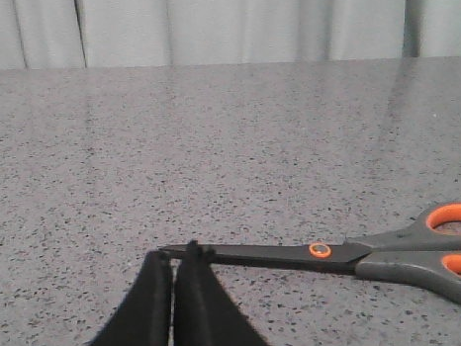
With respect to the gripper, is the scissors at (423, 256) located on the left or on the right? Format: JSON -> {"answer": "right"}
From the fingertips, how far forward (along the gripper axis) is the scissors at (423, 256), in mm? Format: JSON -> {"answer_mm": 109}
